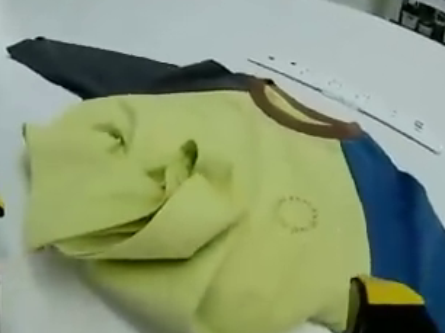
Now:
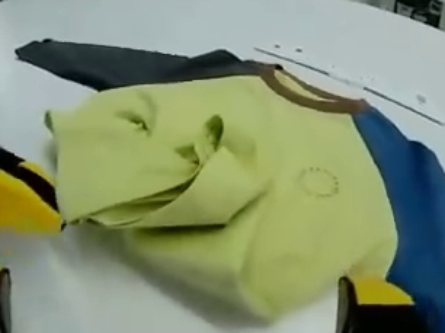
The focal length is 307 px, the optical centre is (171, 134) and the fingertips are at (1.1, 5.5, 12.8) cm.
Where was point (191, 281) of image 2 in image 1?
[152, 313]
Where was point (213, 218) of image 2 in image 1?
[174, 253]
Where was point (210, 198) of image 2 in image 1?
[174, 230]
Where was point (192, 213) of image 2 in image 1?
[153, 246]
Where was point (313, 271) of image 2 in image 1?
[278, 311]
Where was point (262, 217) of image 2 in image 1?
[230, 251]
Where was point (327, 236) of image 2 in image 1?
[297, 275]
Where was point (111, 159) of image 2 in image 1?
[82, 178]
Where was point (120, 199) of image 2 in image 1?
[86, 227]
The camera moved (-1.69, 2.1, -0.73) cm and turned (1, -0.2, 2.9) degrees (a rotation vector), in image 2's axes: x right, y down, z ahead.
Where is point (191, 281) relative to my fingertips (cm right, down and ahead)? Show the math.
In image 1: (152, 313)
Lens distortion: too large to triangulate
Depth ≈ 15.8 cm
Right of the camera ≈ 1.1 cm
Down from the camera ≈ 8.2 cm
From the fingertips = (right, down, depth) − fingertips = (1.1, 8.2, 15.8) − (1.1, 5.5, 12.8) = (0.0, 2.7, 3.0) cm
Between the fingers? no
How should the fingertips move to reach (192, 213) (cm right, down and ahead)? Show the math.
In image 1: (153, 246)
Lens distortion: too large to triangulate
Depth ≈ 16.6 cm
Right of the camera = (x − centre x) × depth ÷ focal length = (192 − 171) × 16.6 ÷ 307 = 1.1 cm
Down from the camera = (y − centre y) × depth ÷ focal length = (213 − 134) × 16.6 ÷ 307 = 4.3 cm
From the fingertips = (right, down, depth) − fingertips = (1.1, 4.3, 16.6) − (1.1, 5.5, 12.8) = (0.0, -1.2, 3.8) cm
Between the fingers? no
